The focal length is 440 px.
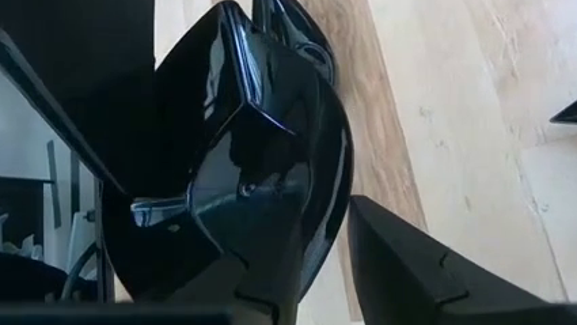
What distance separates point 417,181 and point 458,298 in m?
0.145

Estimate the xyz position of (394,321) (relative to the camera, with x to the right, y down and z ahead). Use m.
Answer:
(0.018, 0.027, 0.077)

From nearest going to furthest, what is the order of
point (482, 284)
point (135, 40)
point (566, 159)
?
point (482, 284) < point (135, 40) < point (566, 159)

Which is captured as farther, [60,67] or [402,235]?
[60,67]

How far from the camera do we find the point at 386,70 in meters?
0.216

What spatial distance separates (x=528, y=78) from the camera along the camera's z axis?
17.8cm

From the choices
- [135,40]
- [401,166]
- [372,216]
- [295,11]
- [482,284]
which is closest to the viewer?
[482,284]

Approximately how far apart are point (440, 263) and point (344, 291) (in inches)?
5.95

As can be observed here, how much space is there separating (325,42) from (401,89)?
1.88 inches

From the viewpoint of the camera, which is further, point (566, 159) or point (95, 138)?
point (566, 159)

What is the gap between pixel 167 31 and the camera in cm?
32.2

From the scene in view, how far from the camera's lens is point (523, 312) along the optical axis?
0.043m

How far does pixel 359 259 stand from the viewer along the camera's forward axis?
9.7 cm

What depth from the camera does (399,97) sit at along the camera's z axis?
21.0 cm

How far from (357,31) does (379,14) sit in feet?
0.046

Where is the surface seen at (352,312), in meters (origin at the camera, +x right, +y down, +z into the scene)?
(0.030, 0.070, 0.211)

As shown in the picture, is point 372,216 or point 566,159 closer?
point 372,216

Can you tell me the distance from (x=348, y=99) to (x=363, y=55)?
2.4 centimetres

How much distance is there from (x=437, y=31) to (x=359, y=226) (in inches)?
5.60

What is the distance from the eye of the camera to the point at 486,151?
0.607ft

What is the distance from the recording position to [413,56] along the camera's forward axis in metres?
0.209

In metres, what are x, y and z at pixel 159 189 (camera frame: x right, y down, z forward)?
(-0.040, 0.008, 0.138)

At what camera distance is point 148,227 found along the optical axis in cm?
13.7
